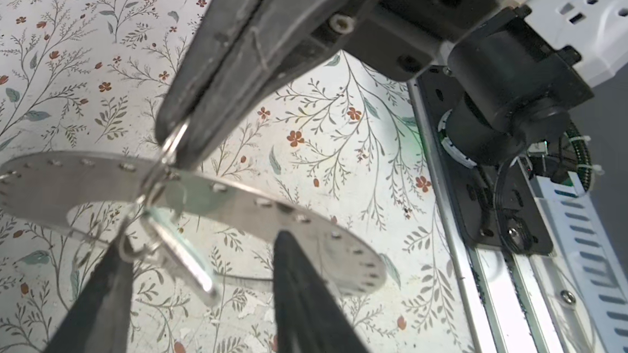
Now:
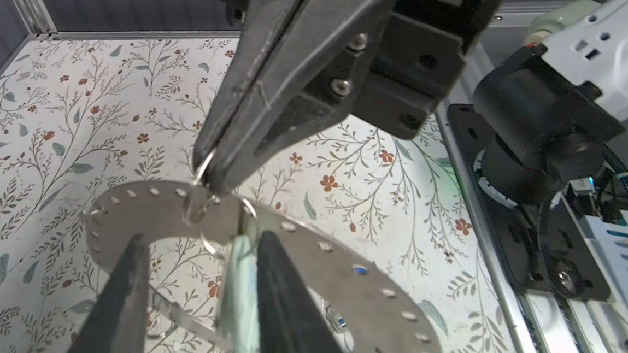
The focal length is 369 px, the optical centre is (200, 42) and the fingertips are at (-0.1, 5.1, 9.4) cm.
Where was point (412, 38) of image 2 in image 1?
out of view
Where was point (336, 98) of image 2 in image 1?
[334, 35]
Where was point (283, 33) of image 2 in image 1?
out of view
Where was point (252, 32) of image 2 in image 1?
out of view
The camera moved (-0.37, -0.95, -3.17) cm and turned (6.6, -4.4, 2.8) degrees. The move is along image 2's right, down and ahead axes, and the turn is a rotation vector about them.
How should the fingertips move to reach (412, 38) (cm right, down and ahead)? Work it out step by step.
Same point in image 1: out of view, so can't triangulate
Depth by eye: about 13.2 cm
Right of the camera = (x - centre x) * depth / focal length = (412 - 200) * 13.2 / 369 = 7.6 cm
Down from the camera = (y - centre y) * depth / focal length = (38 - 42) * 13.2 / 369 = -0.1 cm
From the fingertips = (right, down, depth) - fingertips = (7.6, -0.1, 13.2) - (-0.1, 5.1, 9.4) = (7.7, -5.2, 3.8) cm
Between the fingers? no
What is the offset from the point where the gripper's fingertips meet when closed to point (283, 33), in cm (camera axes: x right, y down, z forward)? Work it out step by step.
Same point in image 1: out of view, so can't triangulate
Depth by eye: about 11.5 cm
Right of the camera = (x - centre x) * depth / focal length = (283 - 200) * 11.5 / 369 = 2.6 cm
Down from the camera = (y - centre y) * depth / focal length = (33 - 42) * 11.5 / 369 = -0.3 cm
From the fingertips = (right, down, depth) - fingertips = (2.6, -0.3, 11.5) - (-0.1, 5.1, 9.4) = (2.7, -5.4, 2.1) cm
Between the fingers? no
